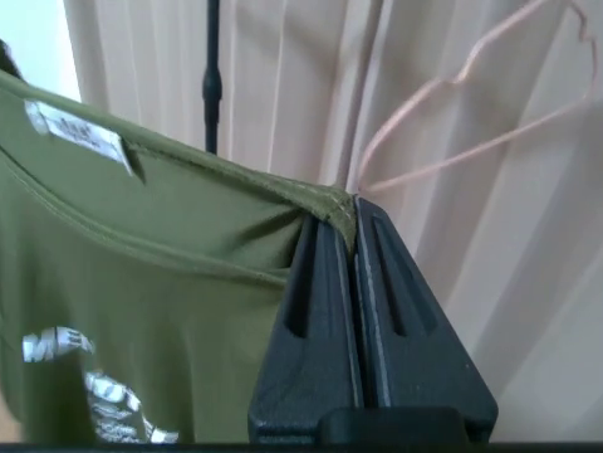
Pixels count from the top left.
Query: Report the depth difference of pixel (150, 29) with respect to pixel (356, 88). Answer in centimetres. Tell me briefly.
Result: About 28.8 cm.
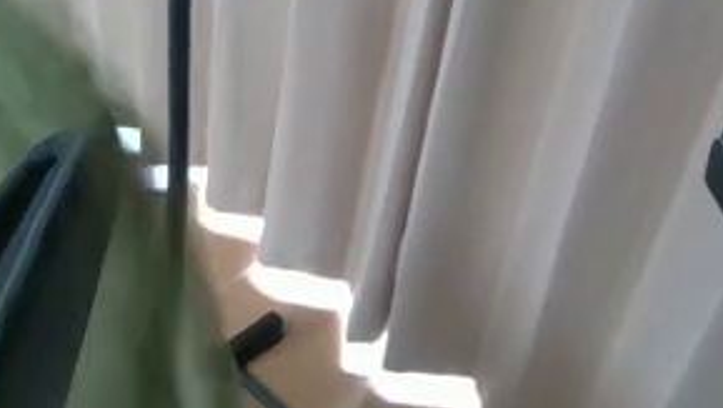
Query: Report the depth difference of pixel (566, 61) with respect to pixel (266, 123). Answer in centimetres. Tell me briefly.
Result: About -34.7 cm.
